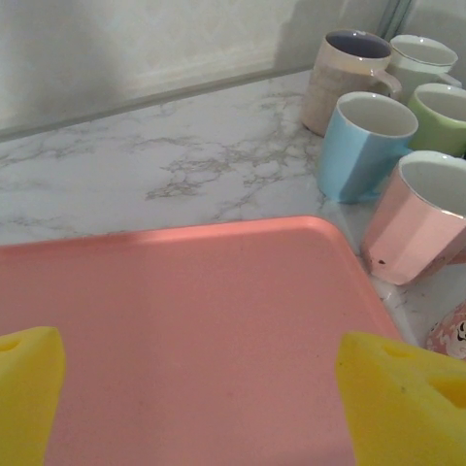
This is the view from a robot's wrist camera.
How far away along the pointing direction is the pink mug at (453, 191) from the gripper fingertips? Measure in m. Approximately 0.246 meters.
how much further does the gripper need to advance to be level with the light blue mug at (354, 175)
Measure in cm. Approximately 31.4 centimeters.
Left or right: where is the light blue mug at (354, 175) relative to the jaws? Right.
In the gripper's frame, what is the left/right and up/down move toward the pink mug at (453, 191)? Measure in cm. Right by 22.4 centimeters / down by 6.2 centimeters.
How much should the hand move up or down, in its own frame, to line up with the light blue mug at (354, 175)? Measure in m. Down by 0.073 meters.
